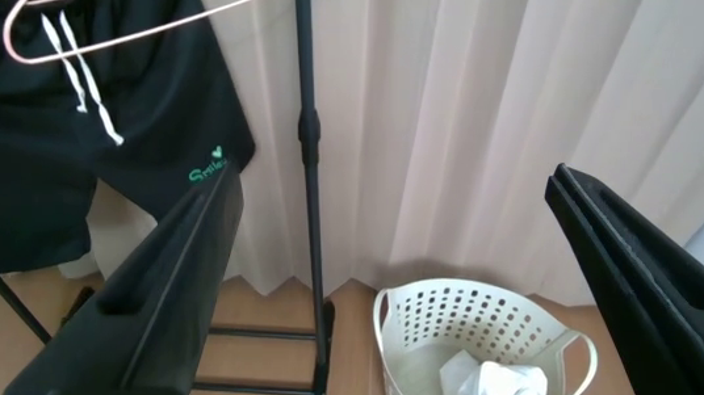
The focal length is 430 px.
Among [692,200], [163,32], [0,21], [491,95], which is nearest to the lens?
[0,21]

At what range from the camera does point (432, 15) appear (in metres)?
0.748

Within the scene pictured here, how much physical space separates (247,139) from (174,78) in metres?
0.226

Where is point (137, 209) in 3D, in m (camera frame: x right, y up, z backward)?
(-0.585, -0.032, -1.179)

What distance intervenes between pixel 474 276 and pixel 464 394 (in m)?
0.473

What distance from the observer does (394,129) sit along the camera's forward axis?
959 millimetres

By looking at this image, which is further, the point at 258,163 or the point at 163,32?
the point at 258,163

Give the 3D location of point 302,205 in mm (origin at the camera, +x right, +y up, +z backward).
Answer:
(-131, -21, -1159)

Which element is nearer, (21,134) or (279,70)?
(21,134)

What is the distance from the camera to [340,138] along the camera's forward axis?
0.994m

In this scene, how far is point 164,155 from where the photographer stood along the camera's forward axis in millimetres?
766

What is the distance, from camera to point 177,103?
72.6 centimetres

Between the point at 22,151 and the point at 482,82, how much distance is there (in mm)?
785

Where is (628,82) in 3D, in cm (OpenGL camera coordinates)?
(55.0, 23.0, -82.5)

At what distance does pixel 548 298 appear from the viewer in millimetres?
1407

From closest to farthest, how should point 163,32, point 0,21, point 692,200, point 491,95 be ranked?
point 0,21, point 163,32, point 491,95, point 692,200

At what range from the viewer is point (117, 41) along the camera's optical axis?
0.597 meters

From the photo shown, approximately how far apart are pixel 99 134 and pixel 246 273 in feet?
2.544

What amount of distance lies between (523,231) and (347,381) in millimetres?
644

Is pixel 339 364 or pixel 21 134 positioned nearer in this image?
pixel 21 134

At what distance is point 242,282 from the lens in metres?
1.419

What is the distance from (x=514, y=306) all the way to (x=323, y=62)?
74.6 cm

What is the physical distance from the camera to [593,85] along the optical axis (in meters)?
0.837
